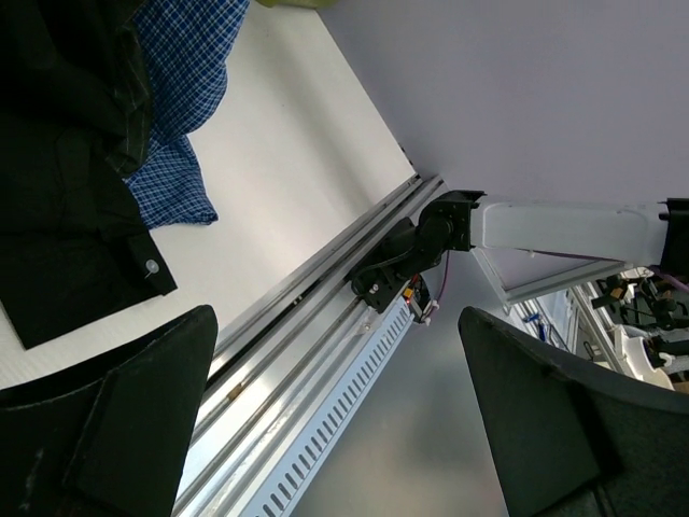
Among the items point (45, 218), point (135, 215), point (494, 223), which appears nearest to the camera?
point (45, 218)

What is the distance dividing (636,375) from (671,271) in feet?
3.697

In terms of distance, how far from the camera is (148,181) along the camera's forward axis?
1.276 feet

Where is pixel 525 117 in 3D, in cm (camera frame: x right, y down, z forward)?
(31.7, -25.4, 73.5)

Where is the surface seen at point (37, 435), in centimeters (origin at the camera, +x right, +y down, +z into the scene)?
(-4.5, 2.5, 6.1)

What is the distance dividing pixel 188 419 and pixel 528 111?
773mm

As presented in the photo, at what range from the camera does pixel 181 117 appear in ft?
1.084

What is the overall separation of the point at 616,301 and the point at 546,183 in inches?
28.67

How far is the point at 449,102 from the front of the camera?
30.82 inches

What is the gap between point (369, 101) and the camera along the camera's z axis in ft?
2.539

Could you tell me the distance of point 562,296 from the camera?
117.4 centimetres

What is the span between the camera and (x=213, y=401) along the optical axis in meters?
0.366

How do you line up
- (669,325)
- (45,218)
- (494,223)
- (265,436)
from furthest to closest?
1. (669,325)
2. (494,223)
3. (265,436)
4. (45,218)

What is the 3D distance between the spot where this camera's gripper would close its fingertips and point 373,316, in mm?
411

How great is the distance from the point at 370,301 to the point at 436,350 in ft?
0.519

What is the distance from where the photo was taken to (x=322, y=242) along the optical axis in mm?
542

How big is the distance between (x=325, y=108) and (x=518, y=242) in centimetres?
36.6

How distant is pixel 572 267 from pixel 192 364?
850 mm

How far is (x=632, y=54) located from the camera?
2.061 feet

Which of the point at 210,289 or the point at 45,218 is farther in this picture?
the point at 210,289

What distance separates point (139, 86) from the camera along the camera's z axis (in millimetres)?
310

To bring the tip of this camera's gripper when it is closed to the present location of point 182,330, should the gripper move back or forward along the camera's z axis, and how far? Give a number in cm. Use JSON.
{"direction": "back", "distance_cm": 3.3}

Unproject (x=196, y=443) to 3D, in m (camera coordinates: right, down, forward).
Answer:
(-0.123, 0.148, 0.342)

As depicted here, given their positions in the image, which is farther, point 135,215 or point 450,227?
point 450,227

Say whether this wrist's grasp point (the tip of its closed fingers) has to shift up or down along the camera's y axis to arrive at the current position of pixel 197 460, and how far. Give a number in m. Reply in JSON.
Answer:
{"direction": "down", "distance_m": 0.142}

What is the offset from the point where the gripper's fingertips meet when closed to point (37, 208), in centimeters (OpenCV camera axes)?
(-20.3, -5.5, 12.6)

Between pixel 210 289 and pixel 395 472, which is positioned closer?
pixel 210 289
